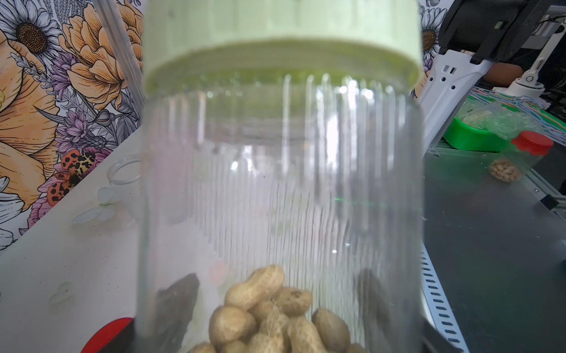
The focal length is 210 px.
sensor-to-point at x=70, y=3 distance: 480 mm
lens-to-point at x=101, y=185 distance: 546 mm
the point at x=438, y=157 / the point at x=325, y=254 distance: 772 mm
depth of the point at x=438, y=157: 690 mm
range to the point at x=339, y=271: 98 mm
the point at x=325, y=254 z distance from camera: 101 mm
